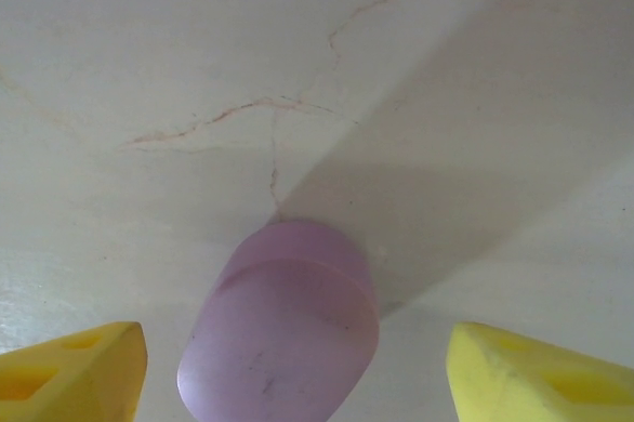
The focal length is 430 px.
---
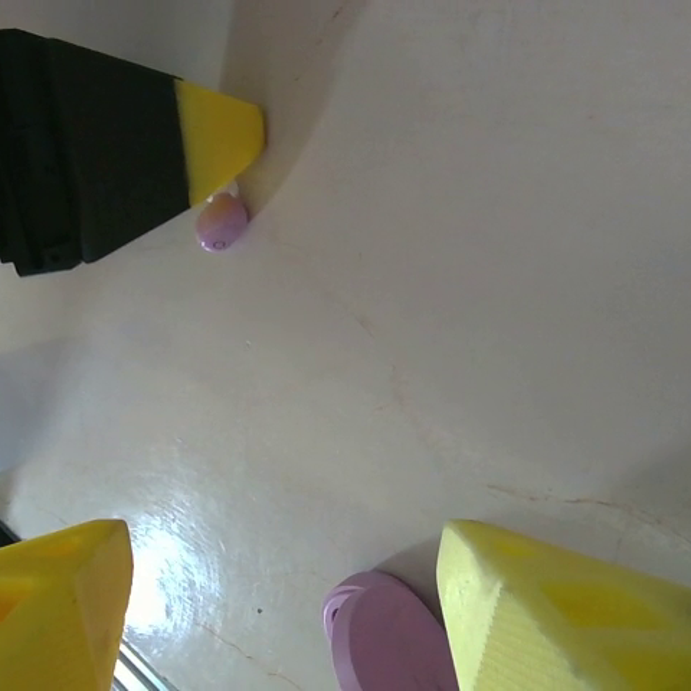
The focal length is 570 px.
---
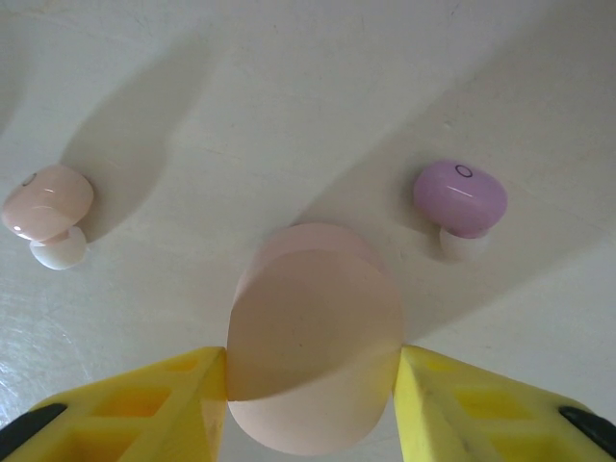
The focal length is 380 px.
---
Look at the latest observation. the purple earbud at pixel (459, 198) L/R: Right
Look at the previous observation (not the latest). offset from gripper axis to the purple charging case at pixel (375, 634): Right by 2.8 cm, down by 8.6 cm
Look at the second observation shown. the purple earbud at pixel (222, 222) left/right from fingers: Left by 2.2 cm
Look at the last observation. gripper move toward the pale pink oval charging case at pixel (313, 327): Right by 0.0 cm, up by 1.9 cm, back by 0.7 cm
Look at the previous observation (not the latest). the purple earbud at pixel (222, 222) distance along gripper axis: 12.8 cm
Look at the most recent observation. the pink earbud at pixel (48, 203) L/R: Left
